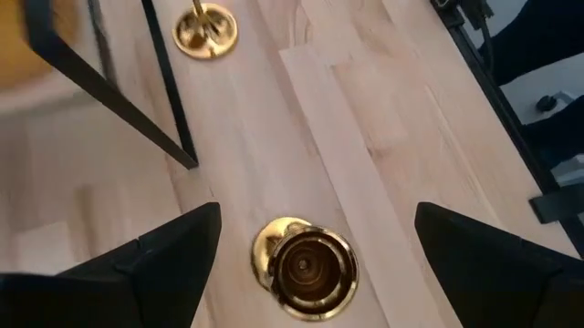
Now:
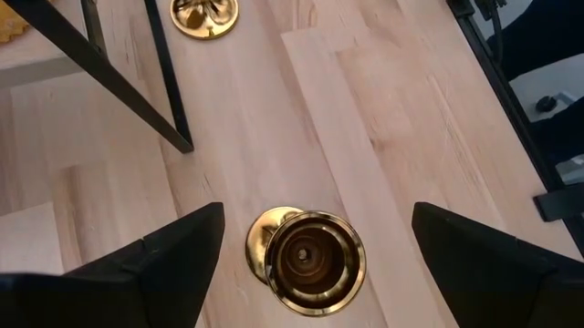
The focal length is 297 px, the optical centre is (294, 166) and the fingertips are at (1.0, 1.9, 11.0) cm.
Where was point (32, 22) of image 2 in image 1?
[55, 65]
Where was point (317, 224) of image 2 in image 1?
[314, 237]
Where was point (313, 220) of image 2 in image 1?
[310, 234]
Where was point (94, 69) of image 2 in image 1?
[107, 100]
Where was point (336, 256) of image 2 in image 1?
[332, 266]
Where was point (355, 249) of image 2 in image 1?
[348, 259]
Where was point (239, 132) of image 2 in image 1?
[241, 147]
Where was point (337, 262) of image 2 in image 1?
[333, 272]
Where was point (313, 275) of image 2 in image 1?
[312, 284]
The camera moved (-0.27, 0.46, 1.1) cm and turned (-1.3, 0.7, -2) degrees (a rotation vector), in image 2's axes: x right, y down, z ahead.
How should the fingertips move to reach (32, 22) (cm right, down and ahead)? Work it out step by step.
Same point in image 1: (55, 65)
Lens distortion: small
With the camera's turn undone = (55, 65) rotated by (1.3, -0.7, 2) degrees = (51, 48)
Shift in y = 48 - 22 = 26 px
Pixels from centre = 48 - 166 = -118 px
Depth = (focal length * move down - pixels from centre * move ahead) / shift = (297 * 0.46 - (-118) * 1.1) / 26 = (136.62 - (-129.8)) / 26 = 266.42 / 26 = 10.2 cm
Right of the camera ~ -9.1 cm
Down from the camera ~ -5.1 cm
Offset = (right, down, depth) - fingertips = (-9.1, -5.1, 10.2) - (1.0, 1.9, 11.0) = (-10.1, -7.0, -0.8) cm
Would closing now pinch that exact spot? no
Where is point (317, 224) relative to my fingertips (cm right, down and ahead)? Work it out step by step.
Same point in image 1: (314, 237)
Lens distortion: small
With the camera's turn undone = (314, 237) rotated by (1.3, -0.7, 2) degrees = (308, 230)
Shift in x = 308 - 317 = -9 px, too small to triangulate
Depth ~ 10.3 cm
Right of the camera = (x - centre x) * depth / focal length = (317 - 294) * 10.3 / 297 = 0.8 cm
Down from the camera = (y - centre y) * depth / focal length = (224 - 166) * 10.3 / 297 = 2.0 cm
Offset = (right, down, depth) - fingertips = (0.8, 2.0, 10.3) - (1.0, 1.9, 11.0) = (-0.2, 0.1, -0.7) cm
Would closing now pinch that exact spot? yes
